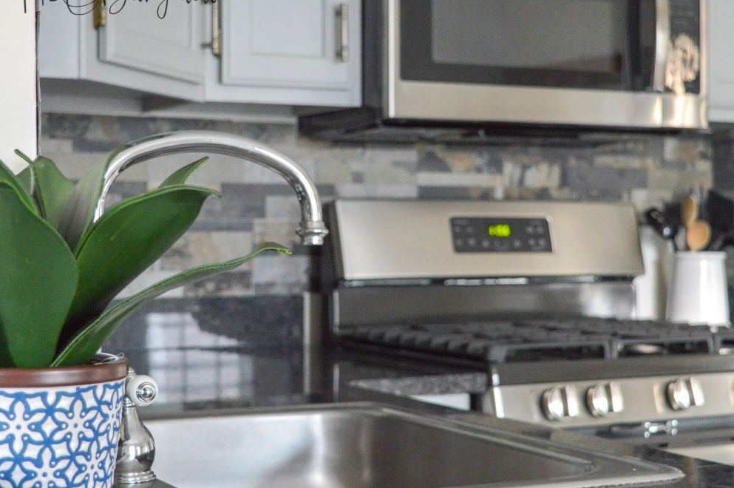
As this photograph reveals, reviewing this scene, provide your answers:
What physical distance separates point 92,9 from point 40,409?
1.25 metres

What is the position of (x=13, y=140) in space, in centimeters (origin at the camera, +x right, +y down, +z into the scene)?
(-30, -9, 86)

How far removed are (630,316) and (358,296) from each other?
2.49 feet

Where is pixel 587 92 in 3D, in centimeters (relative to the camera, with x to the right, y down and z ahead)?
(49, -34, 224)

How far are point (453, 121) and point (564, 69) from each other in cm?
31

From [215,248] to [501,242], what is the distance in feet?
2.23

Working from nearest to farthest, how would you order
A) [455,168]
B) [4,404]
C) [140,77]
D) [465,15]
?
1. [4,404]
2. [140,77]
3. [465,15]
4. [455,168]

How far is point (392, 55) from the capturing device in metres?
2.05

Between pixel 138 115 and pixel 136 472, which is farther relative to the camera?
pixel 138 115

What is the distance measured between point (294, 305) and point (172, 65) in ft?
2.29

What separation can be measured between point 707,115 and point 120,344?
144 centimetres

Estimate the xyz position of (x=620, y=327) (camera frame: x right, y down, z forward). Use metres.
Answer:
(0.55, 0.18, 2.21)

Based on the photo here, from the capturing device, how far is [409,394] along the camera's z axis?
1.70m

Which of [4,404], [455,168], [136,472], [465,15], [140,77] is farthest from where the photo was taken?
[455,168]

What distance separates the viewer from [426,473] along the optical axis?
1.21m

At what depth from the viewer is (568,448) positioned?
104 centimetres

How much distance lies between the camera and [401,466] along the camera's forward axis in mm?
1246

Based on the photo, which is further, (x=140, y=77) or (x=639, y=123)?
(x=639, y=123)

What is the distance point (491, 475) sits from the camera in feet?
3.61

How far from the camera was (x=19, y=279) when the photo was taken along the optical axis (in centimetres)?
49

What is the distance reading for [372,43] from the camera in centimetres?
209

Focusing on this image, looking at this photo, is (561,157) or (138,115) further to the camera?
(561,157)

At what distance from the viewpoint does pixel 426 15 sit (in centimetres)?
209
